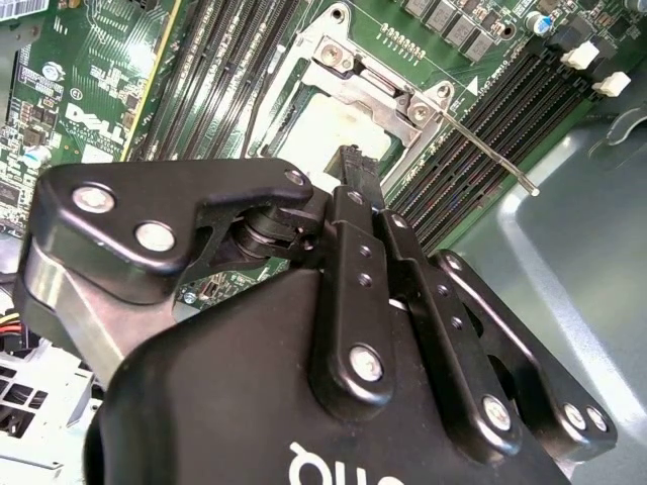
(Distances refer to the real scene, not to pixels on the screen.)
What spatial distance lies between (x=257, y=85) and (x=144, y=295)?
0.426 ft

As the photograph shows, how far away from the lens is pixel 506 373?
10.6cm

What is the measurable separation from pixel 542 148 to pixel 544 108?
0.021 metres

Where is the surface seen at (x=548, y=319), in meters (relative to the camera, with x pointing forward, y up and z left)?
(0.160, -0.032, -0.091)

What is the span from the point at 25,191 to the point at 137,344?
0.195 m

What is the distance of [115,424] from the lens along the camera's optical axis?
55mm

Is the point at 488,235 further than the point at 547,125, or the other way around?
the point at 488,235

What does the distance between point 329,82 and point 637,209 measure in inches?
5.18

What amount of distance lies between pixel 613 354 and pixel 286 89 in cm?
16.3

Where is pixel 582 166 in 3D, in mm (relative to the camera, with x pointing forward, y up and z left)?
(182, 34, -120)

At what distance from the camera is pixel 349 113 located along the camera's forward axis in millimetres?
178

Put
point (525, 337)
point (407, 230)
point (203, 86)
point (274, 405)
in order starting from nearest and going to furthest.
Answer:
1. point (274, 405)
2. point (525, 337)
3. point (407, 230)
4. point (203, 86)

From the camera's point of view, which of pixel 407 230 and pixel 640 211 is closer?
pixel 407 230

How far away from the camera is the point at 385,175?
0.201 meters

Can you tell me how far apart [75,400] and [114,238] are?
0.233 m

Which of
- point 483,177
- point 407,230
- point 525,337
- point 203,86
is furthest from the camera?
point 483,177

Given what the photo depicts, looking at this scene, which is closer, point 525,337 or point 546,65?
point 525,337

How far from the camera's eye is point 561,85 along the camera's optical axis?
0.173m

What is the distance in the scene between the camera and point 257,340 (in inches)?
2.76

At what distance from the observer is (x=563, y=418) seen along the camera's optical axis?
0.087m

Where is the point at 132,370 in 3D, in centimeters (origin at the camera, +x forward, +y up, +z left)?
(5.8, -1.9, 2.7)

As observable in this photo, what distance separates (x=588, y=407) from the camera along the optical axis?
0.312ft

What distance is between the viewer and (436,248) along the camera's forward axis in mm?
230
